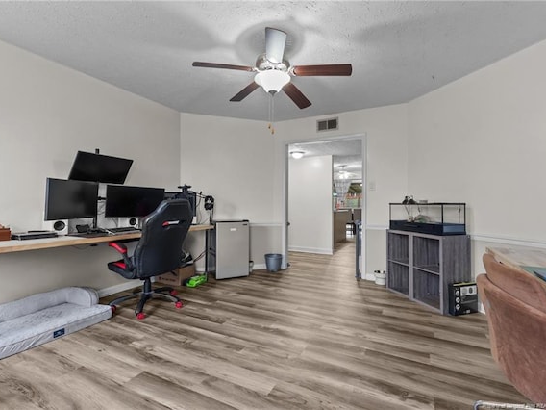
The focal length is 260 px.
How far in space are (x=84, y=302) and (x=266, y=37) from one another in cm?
309

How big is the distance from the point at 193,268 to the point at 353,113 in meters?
3.44

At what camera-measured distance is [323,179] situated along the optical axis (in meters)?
6.31

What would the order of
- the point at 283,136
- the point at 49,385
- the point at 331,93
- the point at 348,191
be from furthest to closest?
the point at 348,191
the point at 283,136
the point at 331,93
the point at 49,385

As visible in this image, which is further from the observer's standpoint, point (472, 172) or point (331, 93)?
point (331, 93)

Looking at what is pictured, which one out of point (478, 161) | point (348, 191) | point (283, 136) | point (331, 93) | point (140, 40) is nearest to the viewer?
point (140, 40)

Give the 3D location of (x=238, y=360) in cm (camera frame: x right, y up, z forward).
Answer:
(-25, -113, 188)

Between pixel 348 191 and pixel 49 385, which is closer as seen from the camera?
pixel 49 385

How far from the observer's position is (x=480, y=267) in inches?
109

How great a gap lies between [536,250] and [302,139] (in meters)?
3.27

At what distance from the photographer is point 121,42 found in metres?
2.40

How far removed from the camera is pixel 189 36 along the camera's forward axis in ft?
7.47

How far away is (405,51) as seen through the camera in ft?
8.05

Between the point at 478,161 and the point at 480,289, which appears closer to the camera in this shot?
the point at 480,289

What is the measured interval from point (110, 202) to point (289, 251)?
14.1 feet

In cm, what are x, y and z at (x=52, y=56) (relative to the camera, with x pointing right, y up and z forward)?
(-223, 150, 265)

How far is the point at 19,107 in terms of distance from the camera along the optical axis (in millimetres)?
2522

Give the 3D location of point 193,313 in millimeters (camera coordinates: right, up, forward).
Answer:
(-824, -1129, 2702)

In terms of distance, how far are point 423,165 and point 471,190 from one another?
2.38ft

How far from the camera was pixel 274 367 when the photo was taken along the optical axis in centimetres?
180

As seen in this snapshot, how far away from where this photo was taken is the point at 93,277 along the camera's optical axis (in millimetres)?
3136

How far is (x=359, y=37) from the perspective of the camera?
2.24m

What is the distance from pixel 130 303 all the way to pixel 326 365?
2.34 metres
